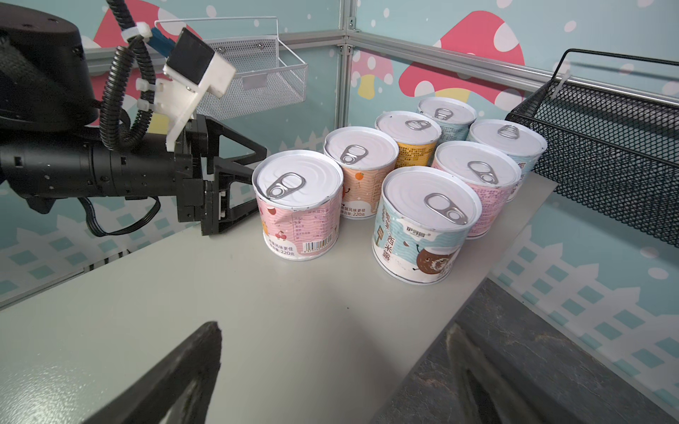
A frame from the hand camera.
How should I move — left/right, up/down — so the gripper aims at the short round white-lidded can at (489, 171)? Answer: Right: 143 mm / up: 14 mm.
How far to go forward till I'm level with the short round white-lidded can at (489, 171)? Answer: ~141 mm.
